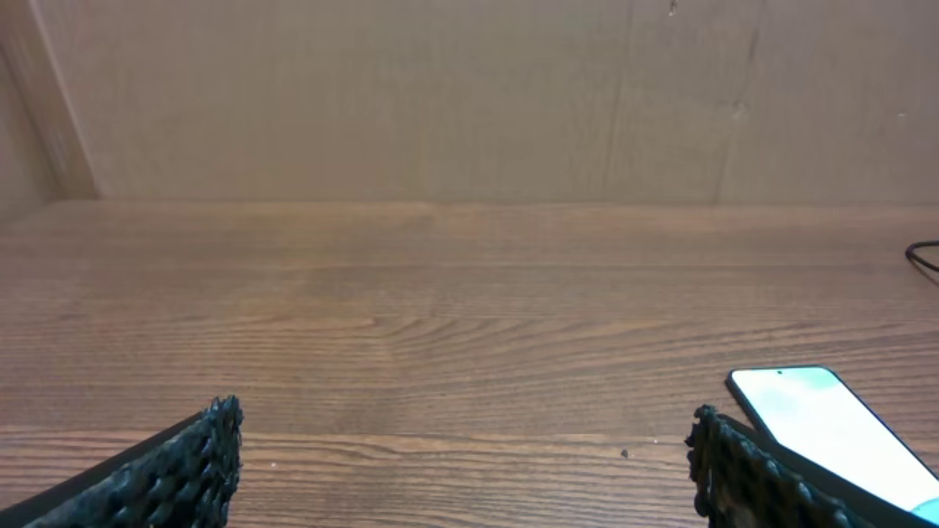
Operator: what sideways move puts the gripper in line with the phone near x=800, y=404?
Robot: About 21.9 cm right, I think.
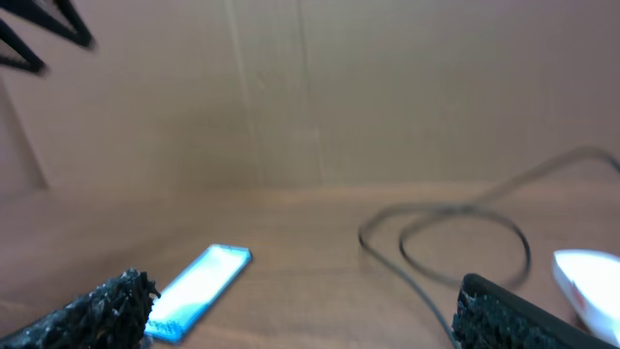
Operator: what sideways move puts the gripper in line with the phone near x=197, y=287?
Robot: About 14.4 cm left, I think.
